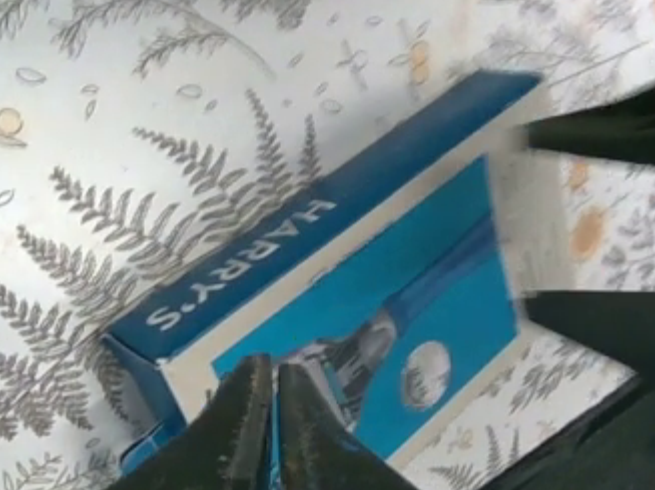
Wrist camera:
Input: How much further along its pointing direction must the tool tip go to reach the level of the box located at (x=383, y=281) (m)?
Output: 0.096
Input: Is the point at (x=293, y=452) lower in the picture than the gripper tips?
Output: yes
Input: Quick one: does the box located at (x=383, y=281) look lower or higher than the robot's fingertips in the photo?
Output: higher
